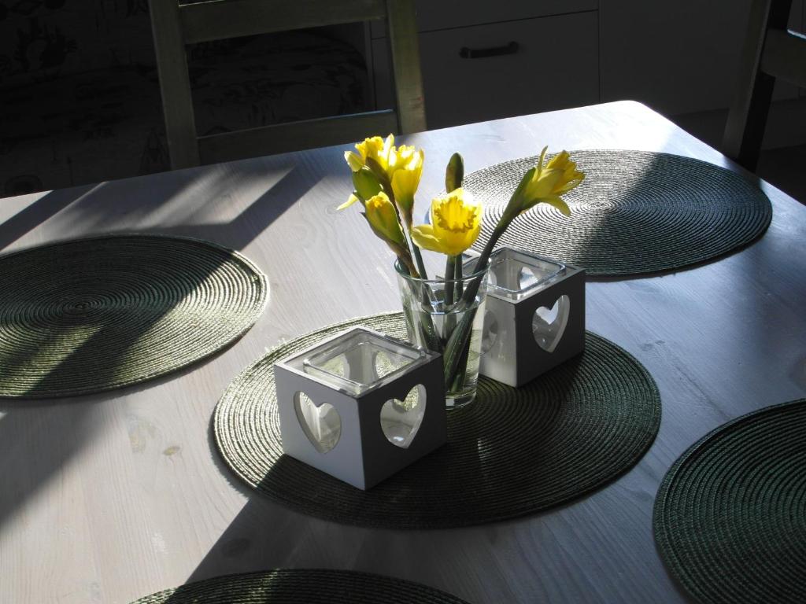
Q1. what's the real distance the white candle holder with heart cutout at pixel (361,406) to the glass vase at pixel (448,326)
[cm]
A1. ~13.6 centimeters

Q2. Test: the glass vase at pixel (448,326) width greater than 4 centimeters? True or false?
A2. True

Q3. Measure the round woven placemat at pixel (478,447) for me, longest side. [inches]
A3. That's around 14.0 inches.

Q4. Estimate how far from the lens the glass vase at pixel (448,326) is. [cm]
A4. Looks like 129.5 centimeters.

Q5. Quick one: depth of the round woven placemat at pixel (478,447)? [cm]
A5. Looks like 127.9 centimeters.

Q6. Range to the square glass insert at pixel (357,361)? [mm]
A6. It's 1298 millimeters away.

